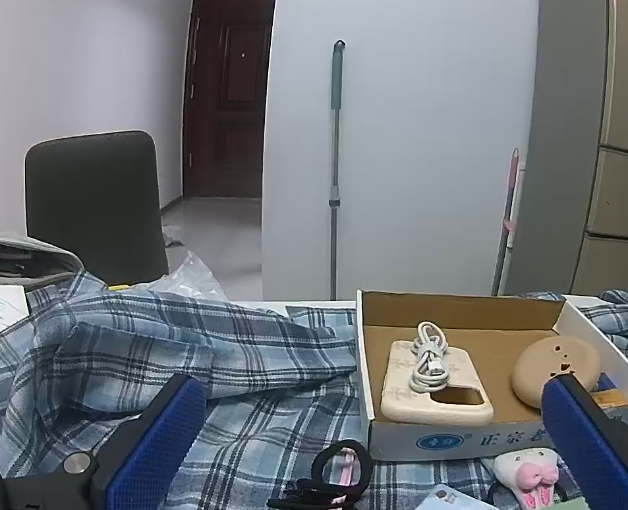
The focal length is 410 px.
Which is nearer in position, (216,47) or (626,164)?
(626,164)

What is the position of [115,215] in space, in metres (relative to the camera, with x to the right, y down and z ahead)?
(-0.494, -0.096, 0.916)

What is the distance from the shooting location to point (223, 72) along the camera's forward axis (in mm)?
3663

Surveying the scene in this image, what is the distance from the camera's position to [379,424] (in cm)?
23.1

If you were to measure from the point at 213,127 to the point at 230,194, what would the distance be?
2.311 feet

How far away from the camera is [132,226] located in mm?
964

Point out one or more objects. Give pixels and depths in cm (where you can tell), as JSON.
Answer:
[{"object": "white cable", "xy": [432, 375]}, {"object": "cardboard box", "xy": [496, 439], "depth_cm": 23.0}, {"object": "chair", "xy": [95, 202], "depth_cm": 86.6}]

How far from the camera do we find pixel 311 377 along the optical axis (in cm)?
31.8

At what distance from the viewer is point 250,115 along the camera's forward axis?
3791mm

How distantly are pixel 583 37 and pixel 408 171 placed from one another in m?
0.760

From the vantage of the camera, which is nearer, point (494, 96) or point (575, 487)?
point (575, 487)

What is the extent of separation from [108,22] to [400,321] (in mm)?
2741

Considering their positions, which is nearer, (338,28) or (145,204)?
(145,204)

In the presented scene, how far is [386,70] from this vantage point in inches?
49.63

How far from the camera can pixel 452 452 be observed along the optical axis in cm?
23.7

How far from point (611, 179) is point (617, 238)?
17.9 centimetres

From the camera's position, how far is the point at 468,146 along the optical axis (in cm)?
133.2

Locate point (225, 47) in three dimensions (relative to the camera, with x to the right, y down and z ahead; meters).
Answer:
(-0.940, -2.029, 3.581)
